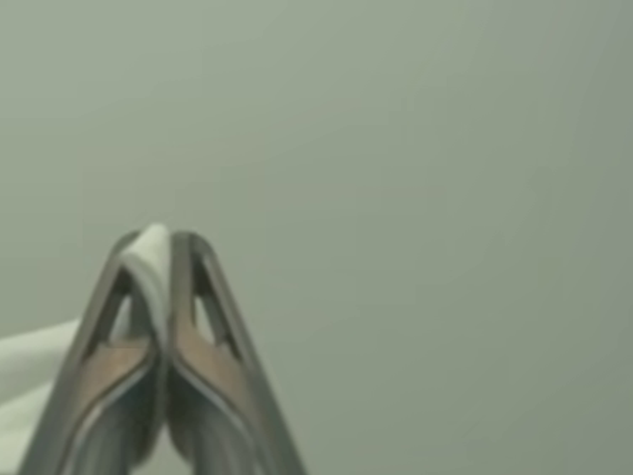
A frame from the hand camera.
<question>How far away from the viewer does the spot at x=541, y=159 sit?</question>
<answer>It's 50.1 centimetres away.</answer>
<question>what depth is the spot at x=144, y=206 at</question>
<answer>48.4 centimetres from the camera.</answer>
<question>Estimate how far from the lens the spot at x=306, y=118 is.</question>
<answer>50.0 centimetres.</answer>
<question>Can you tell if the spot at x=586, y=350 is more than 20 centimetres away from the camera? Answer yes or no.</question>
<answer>yes</answer>
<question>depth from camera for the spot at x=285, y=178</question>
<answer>49.3 centimetres from the camera.</answer>
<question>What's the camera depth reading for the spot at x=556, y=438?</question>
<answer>About 48.0 centimetres from the camera.</answer>
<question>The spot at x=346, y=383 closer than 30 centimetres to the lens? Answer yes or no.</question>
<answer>no</answer>
